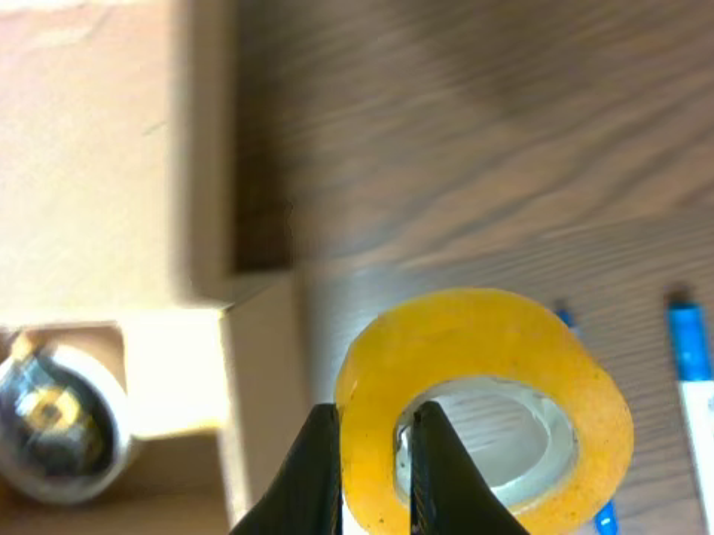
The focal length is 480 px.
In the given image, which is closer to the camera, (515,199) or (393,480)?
(393,480)

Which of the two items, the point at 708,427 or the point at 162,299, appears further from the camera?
the point at 708,427

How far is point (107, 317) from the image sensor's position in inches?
7.06

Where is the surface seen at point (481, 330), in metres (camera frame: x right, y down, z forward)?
(0.023, 0.012, 0.088)

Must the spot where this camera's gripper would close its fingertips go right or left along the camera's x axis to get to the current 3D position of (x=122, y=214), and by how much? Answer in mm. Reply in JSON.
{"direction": "left", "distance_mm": 88}

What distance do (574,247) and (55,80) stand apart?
0.795ft

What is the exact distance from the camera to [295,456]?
0.071 metres

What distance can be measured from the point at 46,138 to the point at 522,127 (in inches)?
8.23

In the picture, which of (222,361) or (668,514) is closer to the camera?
(222,361)

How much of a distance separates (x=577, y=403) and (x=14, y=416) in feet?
1.005

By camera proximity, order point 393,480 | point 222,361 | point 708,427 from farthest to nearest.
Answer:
point 708,427 → point 222,361 → point 393,480

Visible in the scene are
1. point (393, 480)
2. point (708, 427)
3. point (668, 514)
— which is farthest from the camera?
point (668, 514)

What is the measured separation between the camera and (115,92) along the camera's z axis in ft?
0.594

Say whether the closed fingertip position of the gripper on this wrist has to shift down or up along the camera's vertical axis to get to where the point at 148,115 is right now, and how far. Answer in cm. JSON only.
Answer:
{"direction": "up", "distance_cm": 9.0}

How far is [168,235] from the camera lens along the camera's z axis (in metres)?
0.173

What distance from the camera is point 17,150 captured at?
188 millimetres

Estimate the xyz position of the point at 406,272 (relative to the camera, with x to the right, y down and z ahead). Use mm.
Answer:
(27, 3, 259)

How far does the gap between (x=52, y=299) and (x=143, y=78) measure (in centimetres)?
8.9

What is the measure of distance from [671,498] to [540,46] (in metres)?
0.251

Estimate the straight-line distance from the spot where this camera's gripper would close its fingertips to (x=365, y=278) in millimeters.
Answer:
170

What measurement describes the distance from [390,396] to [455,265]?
0.176 metres

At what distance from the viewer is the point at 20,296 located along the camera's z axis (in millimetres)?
186

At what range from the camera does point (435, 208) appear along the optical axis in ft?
0.825

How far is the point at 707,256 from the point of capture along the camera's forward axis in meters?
0.236

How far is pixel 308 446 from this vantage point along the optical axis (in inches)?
2.93

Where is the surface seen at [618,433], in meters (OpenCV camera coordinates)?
(0.050, 0.032, 0.091)

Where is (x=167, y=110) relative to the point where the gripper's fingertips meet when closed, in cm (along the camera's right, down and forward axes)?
(-7.2, -9.1, 8.1)
